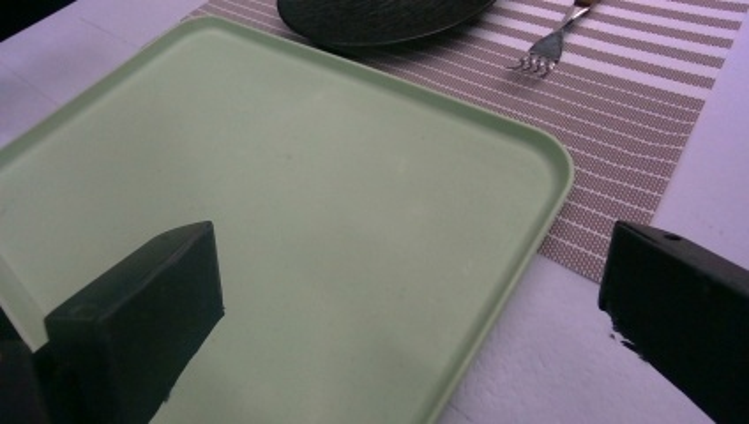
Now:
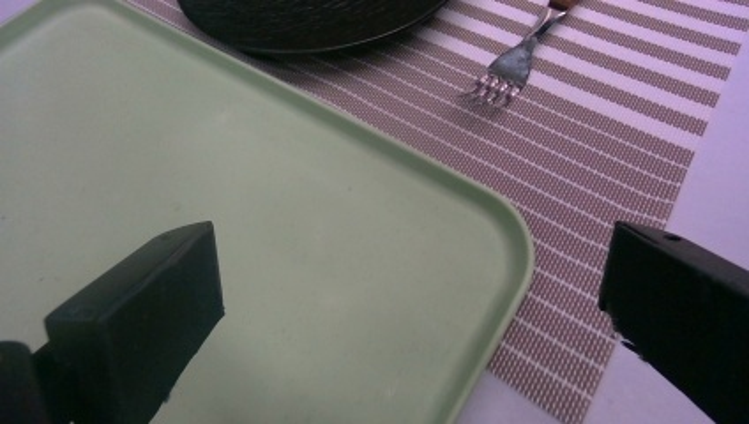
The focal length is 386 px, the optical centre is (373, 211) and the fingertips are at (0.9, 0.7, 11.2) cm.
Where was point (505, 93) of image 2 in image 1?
[544, 66]
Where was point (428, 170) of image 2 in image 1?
[485, 120]
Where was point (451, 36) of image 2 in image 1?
[494, 32]
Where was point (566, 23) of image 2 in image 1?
[589, 17]
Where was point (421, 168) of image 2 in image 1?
[479, 120]
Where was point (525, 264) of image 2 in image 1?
[566, 181]
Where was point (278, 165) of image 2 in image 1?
[364, 125]
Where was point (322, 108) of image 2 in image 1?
[397, 82]
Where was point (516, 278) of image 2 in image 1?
[560, 188]
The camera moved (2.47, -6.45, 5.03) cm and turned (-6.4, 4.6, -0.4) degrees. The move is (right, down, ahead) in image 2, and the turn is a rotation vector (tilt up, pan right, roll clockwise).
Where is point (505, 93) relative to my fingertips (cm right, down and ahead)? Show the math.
Same point in image 1: (544, 66)
Lens distortion: small
Corrected for the turn = (544, 66) rotated by (6.4, -4.6, 0.4) degrees = (517, 21)
Disparity in y = 21 - 93 = -72 px
Pixels from centre = 21 - 211 = -190 px
Depth = (focal length * move down - pixels from centre * move ahead) / disparity = (386 * (-6.45) - (-190) * 5.03) / (-72) = (-2489.7 - (-955.7)) / (-72) = -1534 / (-72) = 21.3 cm
Right of the camera = (x - centre x) * depth / focal length = (505 - 373) * 21.3 / 386 = 7.3 cm
Down from the camera = (y - centre y) * depth / focal length = (93 - 211) * 21.3 / 386 = -6.5 cm
From the fingertips = (right, down, depth) - fingertips = (7.3, -6.5, 21.3) - (0.9, 0.7, 11.2) = (6.4, -7.2, 10.1) cm
Between the fingers? no
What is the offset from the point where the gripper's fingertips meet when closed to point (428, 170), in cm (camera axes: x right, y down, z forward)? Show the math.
Same point in image 1: (485, 120)
Lens distortion: small
Corrected for the turn = (485, 120) rotated by (6.4, -4.6, 0.4) degrees = (456, 76)
Disparity in y = 76 - 170 = -94 px
Pixels from centre = 76 - 211 = -135 px
Depth = (focal length * move down - pixels from centre * move ahead) / disparity = (386 * (-6.45) - (-135) * 5.03) / (-94) = (-2489.7 - (-679.05)) / (-94) = -1810.65 / (-94) = 19.3 cm
Right of the camera = (x - centre x) * depth / focal length = (428 - 373) * 19.3 / 386 = 2.8 cm
Down from the camera = (y - centre y) * depth / focal length = (170 - 211) * 19.3 / 386 = -2.1 cm
From the fingertips = (right, down, depth) - fingertips = (2.8, -2.1, 19.3) - (0.9, 0.7, 11.2) = (1.9, -2.8, 8.1) cm
Between the fingers? no
